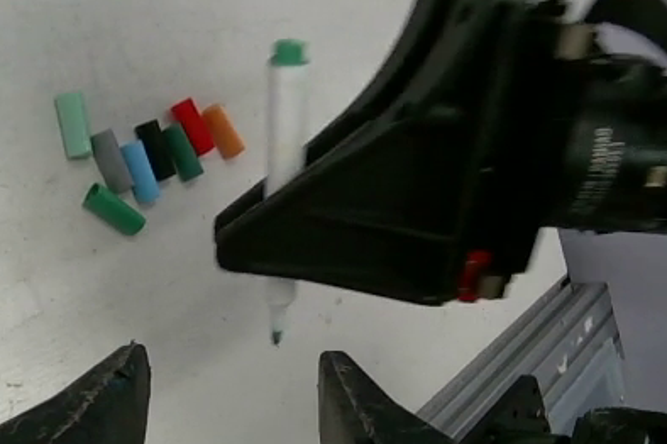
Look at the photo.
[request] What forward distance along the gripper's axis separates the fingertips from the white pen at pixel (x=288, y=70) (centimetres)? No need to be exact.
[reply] Estimated 10 centimetres.
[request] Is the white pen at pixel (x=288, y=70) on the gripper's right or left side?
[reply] The white pen at pixel (x=288, y=70)? right.
